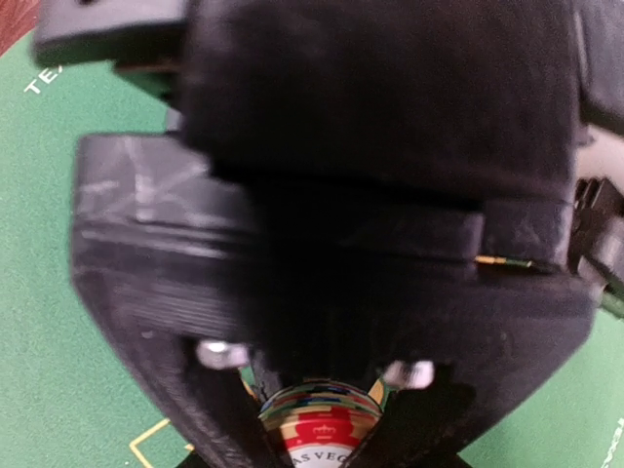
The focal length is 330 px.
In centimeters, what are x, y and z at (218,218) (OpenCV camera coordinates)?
(-1.0, -0.1, 3.1)

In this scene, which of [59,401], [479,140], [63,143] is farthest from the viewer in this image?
[63,143]

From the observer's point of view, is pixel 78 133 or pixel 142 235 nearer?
pixel 142 235

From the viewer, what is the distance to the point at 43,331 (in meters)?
0.084

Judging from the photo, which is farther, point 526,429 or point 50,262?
point 526,429

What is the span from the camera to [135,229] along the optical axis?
0.031 metres

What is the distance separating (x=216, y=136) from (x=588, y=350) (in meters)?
0.211

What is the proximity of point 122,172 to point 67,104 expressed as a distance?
0.126 metres

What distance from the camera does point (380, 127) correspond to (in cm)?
2.4

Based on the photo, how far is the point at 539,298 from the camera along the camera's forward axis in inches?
1.21

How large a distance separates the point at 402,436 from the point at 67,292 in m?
0.110

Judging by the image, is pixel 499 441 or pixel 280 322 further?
pixel 499 441

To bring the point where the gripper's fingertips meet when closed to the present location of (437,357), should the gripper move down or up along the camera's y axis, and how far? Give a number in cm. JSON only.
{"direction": "up", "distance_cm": 4.1}

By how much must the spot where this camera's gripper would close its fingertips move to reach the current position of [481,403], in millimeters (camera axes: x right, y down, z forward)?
(20, -32, -56)

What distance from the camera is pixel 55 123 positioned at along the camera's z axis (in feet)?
0.340

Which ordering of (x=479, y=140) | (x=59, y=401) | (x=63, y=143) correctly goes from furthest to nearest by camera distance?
(x=63, y=143), (x=59, y=401), (x=479, y=140)

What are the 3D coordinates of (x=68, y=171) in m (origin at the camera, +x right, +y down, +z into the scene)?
(-0.096, -0.024, 0.101)

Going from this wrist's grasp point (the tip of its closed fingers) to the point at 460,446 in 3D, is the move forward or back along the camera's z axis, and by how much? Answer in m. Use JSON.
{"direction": "back", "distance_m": 0.051}

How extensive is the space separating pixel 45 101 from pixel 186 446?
0.152 meters

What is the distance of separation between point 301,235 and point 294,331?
1.0 cm

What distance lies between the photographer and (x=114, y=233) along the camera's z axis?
0.031 metres

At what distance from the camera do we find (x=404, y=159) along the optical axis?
0.98 inches

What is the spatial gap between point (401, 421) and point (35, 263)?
0.125m

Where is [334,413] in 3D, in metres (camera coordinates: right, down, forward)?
(0.004, 0.039, 0.063)

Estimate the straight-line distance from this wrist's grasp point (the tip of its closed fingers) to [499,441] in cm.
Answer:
9.0

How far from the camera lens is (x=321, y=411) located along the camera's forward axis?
0.207 feet

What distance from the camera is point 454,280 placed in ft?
0.103
